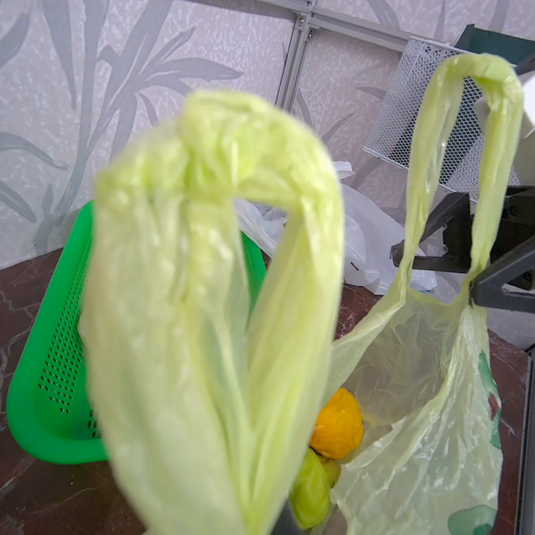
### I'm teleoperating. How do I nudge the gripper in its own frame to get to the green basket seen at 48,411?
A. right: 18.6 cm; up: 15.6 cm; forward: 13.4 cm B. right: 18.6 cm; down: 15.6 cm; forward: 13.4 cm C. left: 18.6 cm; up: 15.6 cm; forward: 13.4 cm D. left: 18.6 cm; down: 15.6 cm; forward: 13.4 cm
D. left: 18.6 cm; down: 15.6 cm; forward: 13.4 cm

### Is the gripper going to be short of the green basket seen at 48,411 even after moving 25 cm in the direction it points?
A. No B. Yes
A. No

